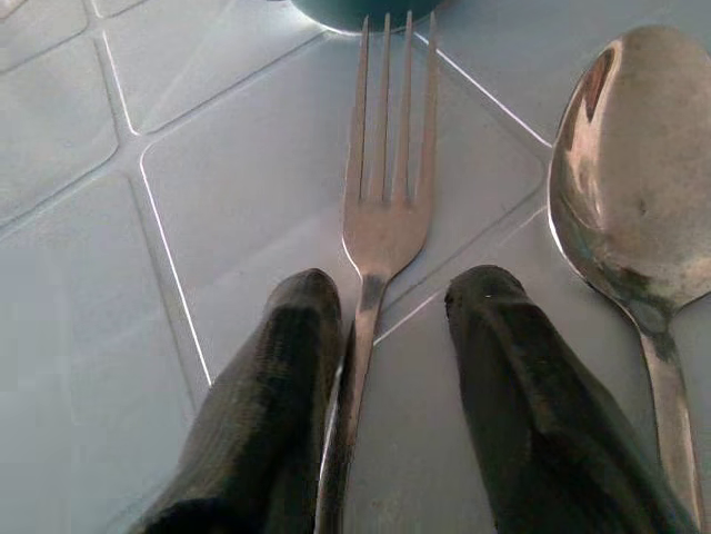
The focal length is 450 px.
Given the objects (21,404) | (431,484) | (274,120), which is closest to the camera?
(431,484)

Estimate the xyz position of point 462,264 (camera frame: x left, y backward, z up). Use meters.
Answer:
(-0.026, -0.107, -0.001)

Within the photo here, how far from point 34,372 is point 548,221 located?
0.133 m

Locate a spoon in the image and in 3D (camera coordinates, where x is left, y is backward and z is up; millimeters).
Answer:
[633,177], at (-66, -104, 19)

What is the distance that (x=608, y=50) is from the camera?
10.9cm

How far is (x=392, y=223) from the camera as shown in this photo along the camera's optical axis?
11.5cm

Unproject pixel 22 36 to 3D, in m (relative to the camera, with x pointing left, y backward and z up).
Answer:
(0.141, -0.194, 0.095)

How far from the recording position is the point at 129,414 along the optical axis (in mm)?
105

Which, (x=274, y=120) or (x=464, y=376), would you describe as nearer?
(x=464, y=376)

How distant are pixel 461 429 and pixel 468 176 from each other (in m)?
0.063

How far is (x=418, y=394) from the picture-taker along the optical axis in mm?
94

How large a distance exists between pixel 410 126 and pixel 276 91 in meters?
0.048

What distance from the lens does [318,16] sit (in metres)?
0.152

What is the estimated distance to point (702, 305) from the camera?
0.093m

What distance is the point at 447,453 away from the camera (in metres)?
0.087

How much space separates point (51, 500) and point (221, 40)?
0.149 meters

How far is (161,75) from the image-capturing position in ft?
0.530
